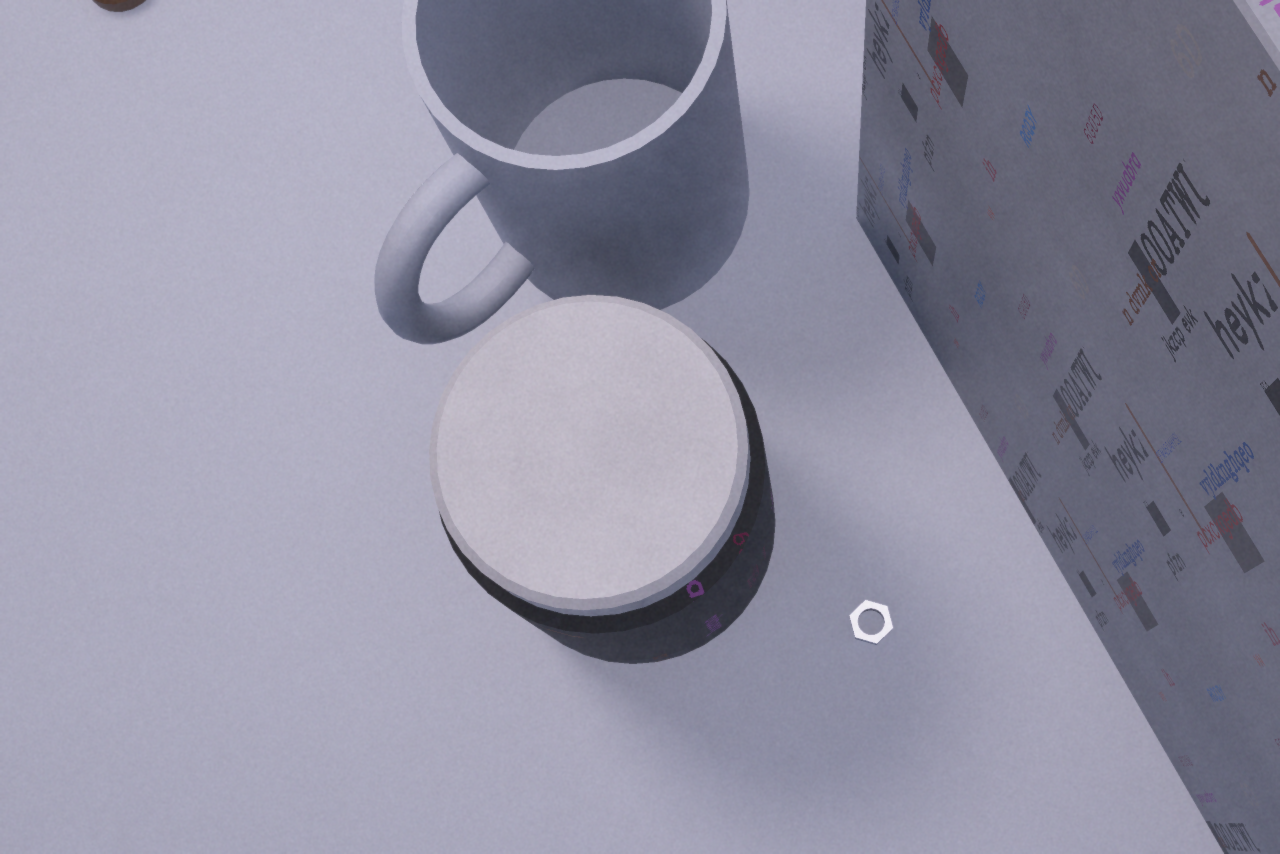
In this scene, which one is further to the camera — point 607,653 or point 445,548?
point 445,548

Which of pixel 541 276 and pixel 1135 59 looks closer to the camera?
pixel 1135 59

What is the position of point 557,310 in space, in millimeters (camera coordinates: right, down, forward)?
(-17, -24, 374)

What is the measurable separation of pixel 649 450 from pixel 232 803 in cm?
17.0

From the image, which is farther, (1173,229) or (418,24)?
(418,24)

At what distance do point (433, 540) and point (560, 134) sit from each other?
115 millimetres

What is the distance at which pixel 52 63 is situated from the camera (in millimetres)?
511

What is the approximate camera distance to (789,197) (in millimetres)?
480

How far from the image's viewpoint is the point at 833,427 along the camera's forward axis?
466 millimetres

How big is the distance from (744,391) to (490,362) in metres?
0.055

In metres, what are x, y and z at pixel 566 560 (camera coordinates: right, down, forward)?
(-0.015, 0.027, 0.362)

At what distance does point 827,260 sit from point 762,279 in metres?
0.018

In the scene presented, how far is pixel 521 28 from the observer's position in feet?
1.451

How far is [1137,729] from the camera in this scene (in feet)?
1.451

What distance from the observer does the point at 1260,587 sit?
0.296 metres

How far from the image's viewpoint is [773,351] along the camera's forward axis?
0.472m

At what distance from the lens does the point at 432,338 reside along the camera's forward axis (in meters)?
0.432
